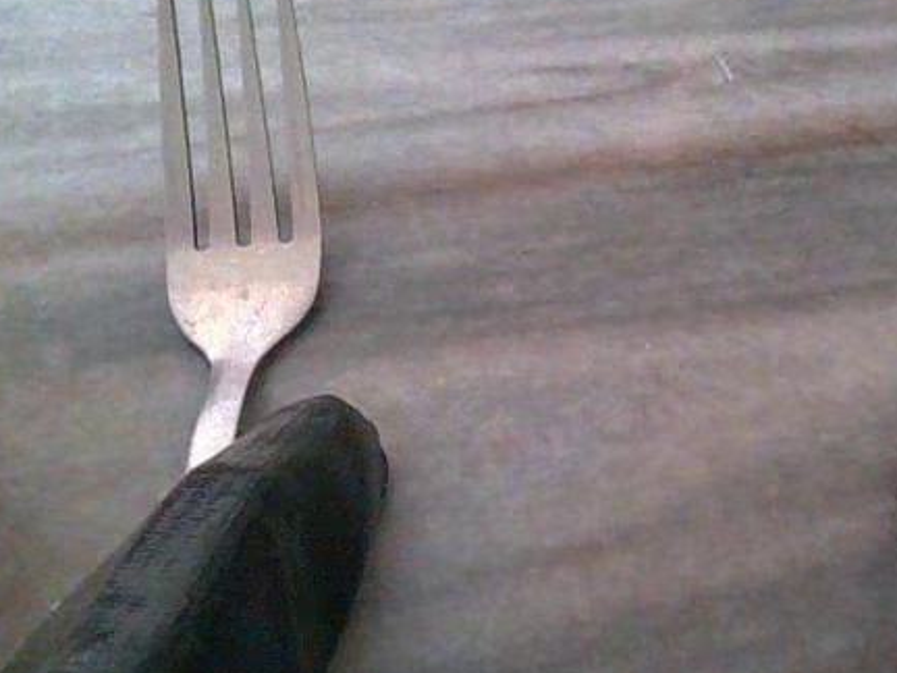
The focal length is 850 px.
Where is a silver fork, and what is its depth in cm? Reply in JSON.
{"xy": [239, 291], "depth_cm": 11.8}
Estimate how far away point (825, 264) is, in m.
0.124
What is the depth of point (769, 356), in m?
0.113
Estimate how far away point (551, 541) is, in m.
0.096
